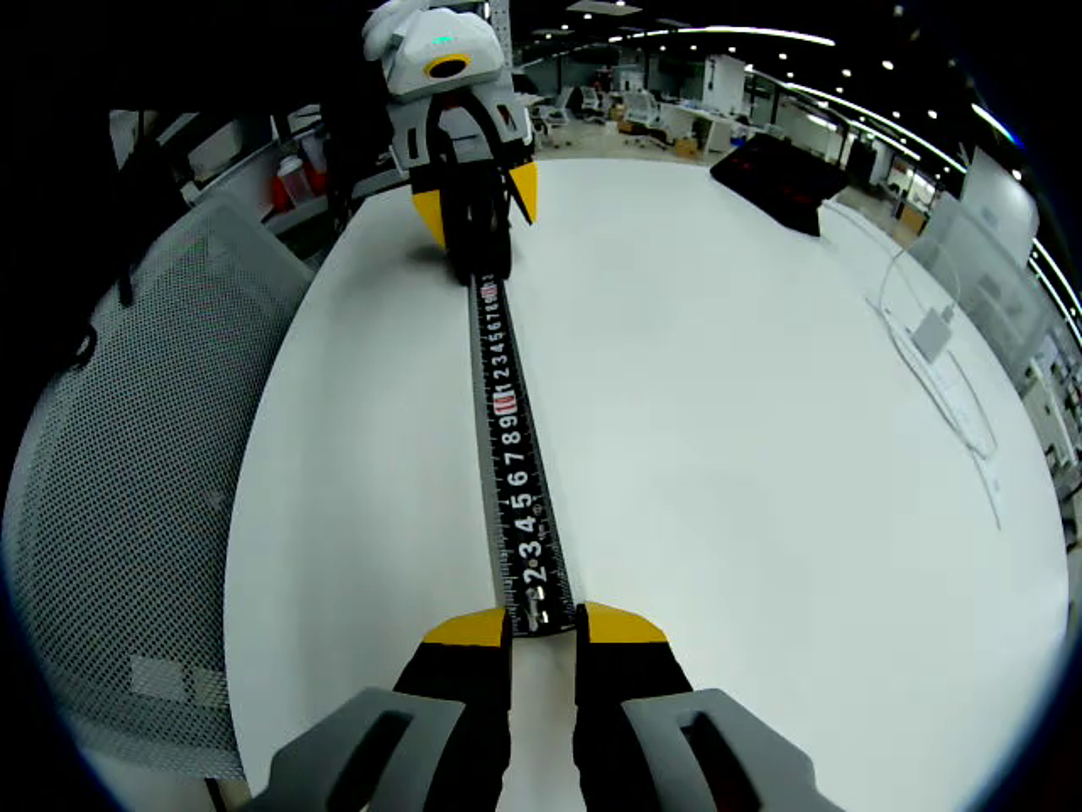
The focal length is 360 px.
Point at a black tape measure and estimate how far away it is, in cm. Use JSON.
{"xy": [528, 557], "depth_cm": 12.8}
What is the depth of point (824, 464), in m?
0.16
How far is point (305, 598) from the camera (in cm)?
12.6
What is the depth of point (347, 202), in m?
0.85
